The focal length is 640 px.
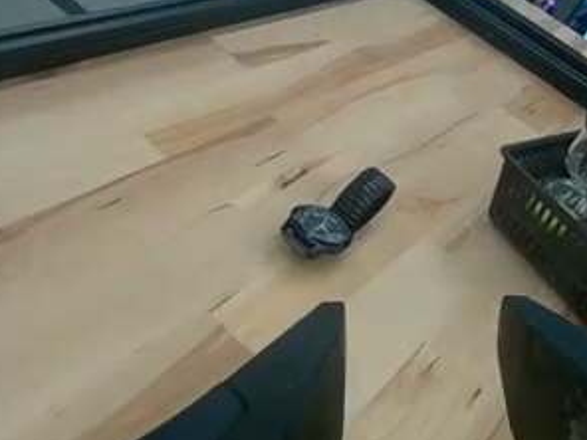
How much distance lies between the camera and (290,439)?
0.206 feet

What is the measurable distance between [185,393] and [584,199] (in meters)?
0.28

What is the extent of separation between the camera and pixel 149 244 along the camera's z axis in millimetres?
328

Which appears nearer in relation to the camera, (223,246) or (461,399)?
(461,399)

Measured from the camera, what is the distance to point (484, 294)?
37.5 cm

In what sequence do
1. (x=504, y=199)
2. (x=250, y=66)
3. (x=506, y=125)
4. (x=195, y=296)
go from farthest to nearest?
(x=506, y=125) > (x=250, y=66) > (x=504, y=199) > (x=195, y=296)

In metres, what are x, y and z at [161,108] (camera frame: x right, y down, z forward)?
(-0.080, -0.069, 0.408)

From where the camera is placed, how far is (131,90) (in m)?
0.41

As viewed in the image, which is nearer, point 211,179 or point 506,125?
point 211,179

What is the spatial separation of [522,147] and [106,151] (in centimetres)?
25.4

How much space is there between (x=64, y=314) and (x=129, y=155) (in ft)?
0.37

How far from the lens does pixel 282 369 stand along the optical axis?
7.8 cm

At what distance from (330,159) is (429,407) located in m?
0.18

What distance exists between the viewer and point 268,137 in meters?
0.42

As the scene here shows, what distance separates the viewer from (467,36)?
64.3cm

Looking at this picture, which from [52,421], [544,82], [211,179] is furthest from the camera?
[544,82]

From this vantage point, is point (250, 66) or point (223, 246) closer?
point (223, 246)

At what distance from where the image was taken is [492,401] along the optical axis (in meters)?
0.32

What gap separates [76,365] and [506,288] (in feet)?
0.81

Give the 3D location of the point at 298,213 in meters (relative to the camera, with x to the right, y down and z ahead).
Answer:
(0.004, -0.004, 0.352)

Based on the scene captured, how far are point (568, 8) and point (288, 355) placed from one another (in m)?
2.08

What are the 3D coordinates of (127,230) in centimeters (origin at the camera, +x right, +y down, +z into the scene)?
(-8.1, 0.5, 33.0)

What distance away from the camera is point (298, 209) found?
354mm
